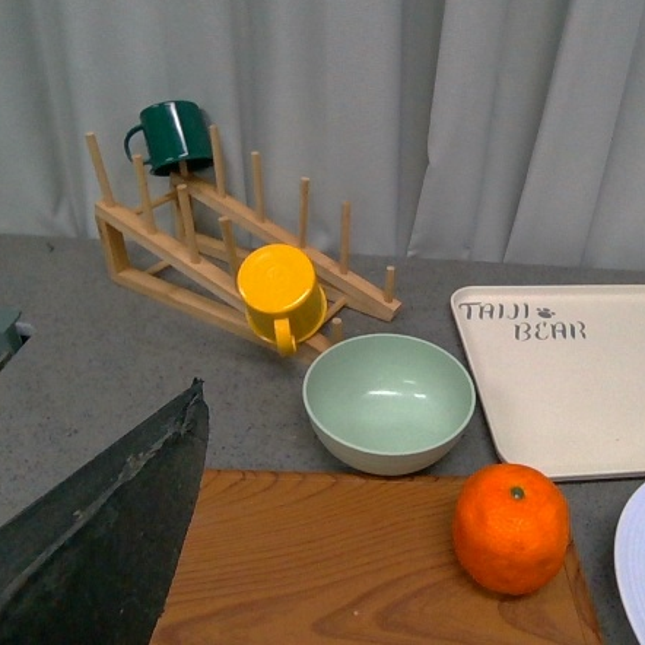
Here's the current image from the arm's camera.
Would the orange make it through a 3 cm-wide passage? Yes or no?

No.

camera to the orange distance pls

34.1 cm.

